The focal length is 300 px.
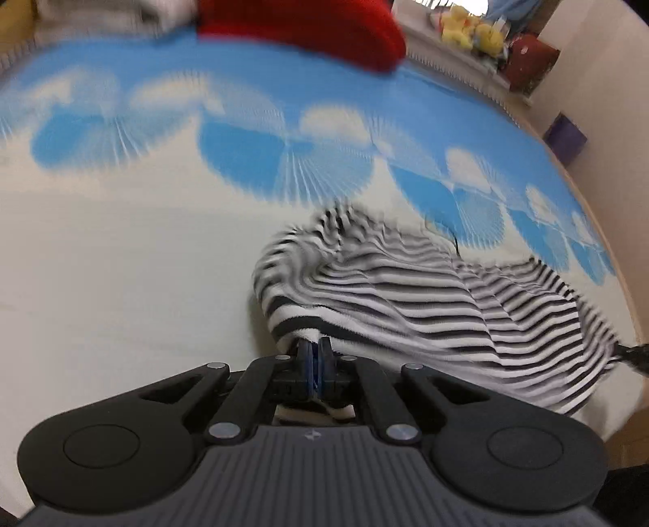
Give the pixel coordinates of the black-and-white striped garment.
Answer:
[405, 300]

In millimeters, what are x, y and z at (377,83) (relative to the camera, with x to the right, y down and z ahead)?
(155, -492, 684)

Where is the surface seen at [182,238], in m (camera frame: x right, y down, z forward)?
(-0.139, -0.030, 0.282)

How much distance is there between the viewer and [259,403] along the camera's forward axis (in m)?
0.070

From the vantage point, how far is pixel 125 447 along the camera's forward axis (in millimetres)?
45

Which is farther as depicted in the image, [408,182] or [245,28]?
[245,28]

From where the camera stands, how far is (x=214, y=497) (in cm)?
3.8

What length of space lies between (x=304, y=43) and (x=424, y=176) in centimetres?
51.0

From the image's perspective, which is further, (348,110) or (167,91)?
(348,110)

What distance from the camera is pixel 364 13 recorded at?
545 millimetres

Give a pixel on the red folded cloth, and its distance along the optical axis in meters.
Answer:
(316, 24), 0.579 meters

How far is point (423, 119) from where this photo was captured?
2.110 feet

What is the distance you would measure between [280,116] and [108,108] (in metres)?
0.295

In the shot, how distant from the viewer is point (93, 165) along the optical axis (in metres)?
0.288

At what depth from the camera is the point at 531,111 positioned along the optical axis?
3.898 feet

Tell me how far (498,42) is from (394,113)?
1.146 m

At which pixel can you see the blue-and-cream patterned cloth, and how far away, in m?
(121, 264), 0.246 m

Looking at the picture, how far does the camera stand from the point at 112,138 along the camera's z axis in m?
0.318

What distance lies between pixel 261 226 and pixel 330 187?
12.1cm

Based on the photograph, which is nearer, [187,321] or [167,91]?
[187,321]
